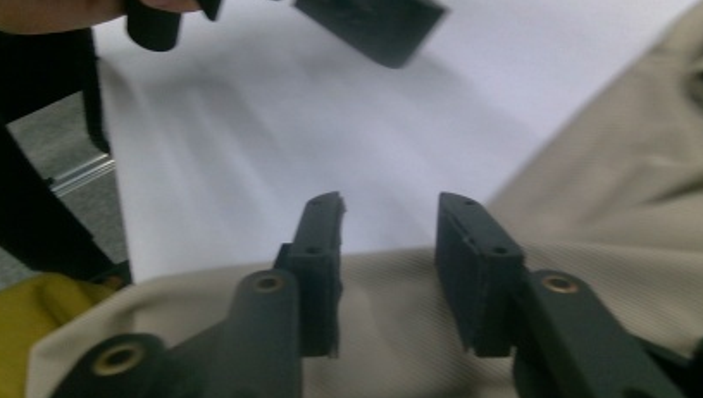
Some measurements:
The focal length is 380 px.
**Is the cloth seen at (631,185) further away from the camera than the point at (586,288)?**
Yep

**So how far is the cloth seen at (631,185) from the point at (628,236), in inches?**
0.9 inches

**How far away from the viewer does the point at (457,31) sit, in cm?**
20.0 centimeters

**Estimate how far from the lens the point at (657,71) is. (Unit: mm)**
162 millimeters

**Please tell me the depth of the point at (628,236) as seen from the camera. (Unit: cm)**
12.3 centimeters

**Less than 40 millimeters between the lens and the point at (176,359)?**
Nope

